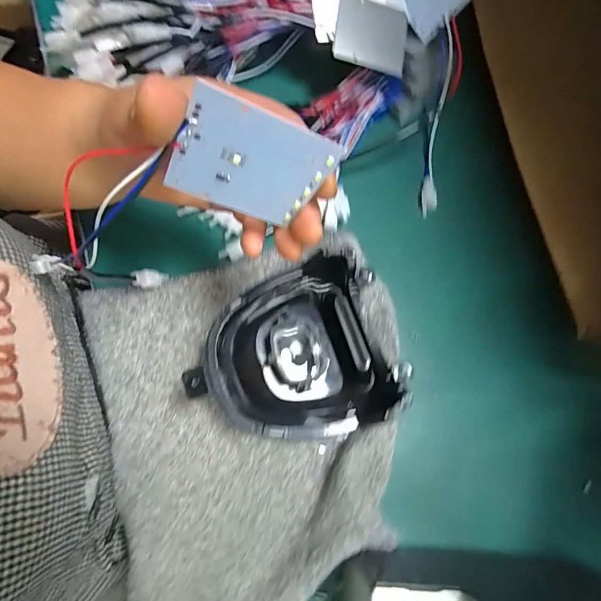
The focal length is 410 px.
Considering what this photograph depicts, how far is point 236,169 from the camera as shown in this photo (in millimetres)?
195

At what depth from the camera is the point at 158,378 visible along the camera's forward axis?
33.0 cm

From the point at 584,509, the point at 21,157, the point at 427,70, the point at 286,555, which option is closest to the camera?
the point at 21,157

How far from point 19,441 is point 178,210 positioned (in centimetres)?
21.5

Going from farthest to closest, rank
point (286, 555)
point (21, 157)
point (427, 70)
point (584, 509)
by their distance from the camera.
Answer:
point (427, 70), point (584, 509), point (286, 555), point (21, 157)

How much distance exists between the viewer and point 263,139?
18.1cm

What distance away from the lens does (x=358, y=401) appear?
0.320 m

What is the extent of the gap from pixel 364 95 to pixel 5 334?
1.184ft

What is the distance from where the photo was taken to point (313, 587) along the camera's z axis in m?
0.280

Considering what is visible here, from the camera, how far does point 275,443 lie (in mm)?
322

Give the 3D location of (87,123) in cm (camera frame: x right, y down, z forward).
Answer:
(-13.1, -10.9, 24.9)

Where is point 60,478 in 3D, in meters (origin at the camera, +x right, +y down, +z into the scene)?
(-0.149, 0.110, 0.251)

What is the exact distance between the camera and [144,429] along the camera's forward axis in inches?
12.45

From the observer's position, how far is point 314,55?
0.382 meters

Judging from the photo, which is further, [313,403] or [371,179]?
[371,179]

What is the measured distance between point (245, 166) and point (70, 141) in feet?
0.449

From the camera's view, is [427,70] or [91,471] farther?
[427,70]

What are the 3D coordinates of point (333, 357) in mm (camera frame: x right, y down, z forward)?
(27, 46, 324)

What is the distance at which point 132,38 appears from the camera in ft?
1.179

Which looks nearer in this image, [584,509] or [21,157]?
[21,157]

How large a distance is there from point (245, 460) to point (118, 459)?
0.313 ft

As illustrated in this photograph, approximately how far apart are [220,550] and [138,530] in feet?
0.201

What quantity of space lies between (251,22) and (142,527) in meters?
0.431
